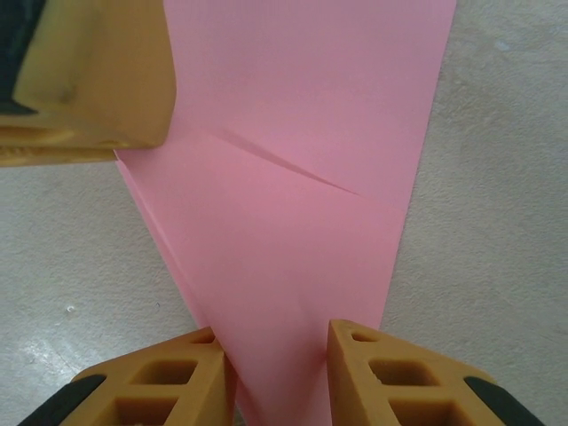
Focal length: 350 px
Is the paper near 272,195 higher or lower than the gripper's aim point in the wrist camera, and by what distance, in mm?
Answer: 29 up
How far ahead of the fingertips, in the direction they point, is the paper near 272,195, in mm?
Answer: 28
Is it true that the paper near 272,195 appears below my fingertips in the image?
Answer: no
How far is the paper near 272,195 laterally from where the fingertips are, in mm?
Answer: 4 to the left
